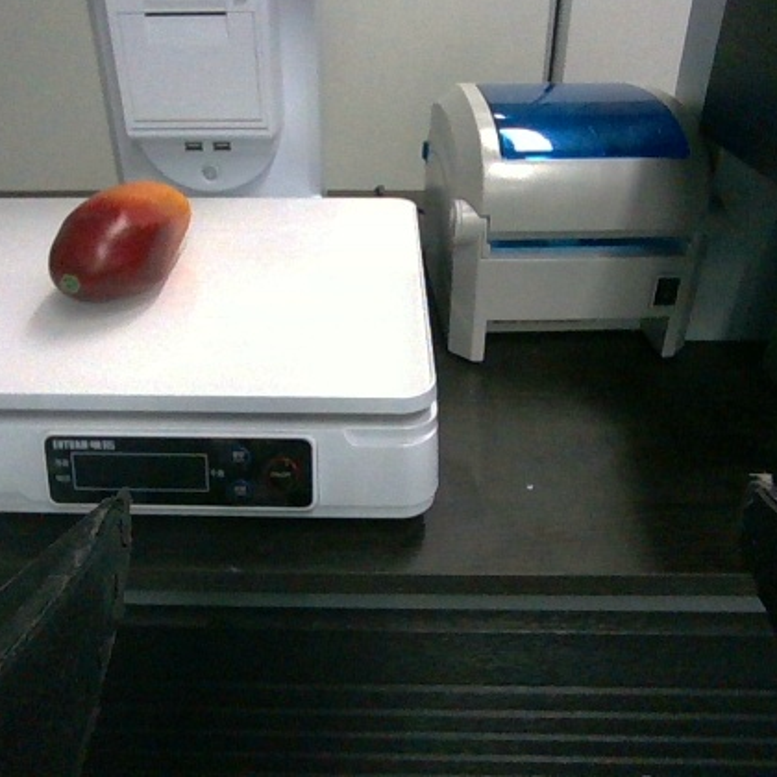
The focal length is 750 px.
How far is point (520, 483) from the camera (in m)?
0.43
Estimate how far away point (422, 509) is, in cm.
38.3
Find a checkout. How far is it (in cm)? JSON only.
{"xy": [493, 683], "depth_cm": 40.4}
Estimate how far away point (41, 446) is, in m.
0.36
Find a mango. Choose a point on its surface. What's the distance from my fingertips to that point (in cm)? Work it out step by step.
Where the fingertips would meet: pixel (423, 518), depth ≈ 10.1 cm
Mango: pixel (121, 241), depth ≈ 40.6 cm
Forward = object depth − fingertip depth = 40.6 − 10.1 = 30.5 cm
Right of the fingertips ≈ -13.7 cm
Down from the fingertips ≈ -8.1 cm
Total distance = √(forward² + right² + down²) = √(30.5² + (-13.7)² + (-8.1)²) = 34.4 cm
